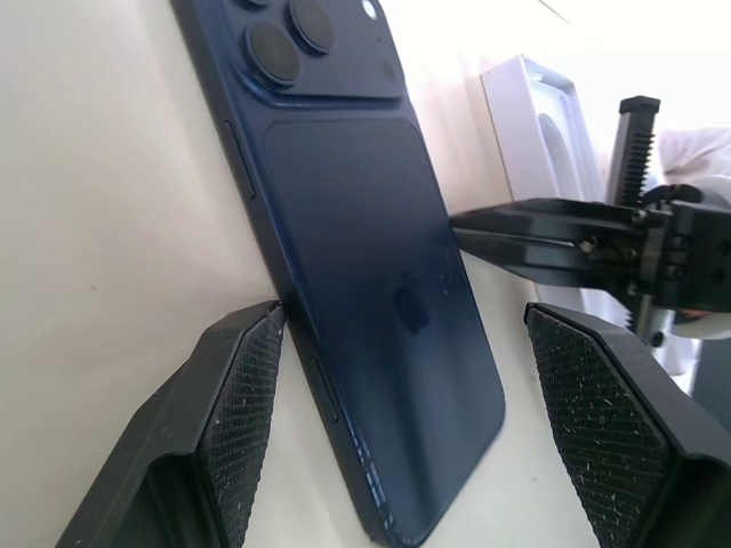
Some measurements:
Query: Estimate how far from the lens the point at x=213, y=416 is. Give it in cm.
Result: 6.2
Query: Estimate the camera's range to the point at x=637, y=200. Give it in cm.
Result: 17.6
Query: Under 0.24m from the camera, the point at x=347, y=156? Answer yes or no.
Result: yes
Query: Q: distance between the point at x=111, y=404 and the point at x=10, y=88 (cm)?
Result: 5.7
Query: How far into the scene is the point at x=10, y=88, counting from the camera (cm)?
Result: 7.6
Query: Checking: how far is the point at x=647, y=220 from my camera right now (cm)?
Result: 15.5
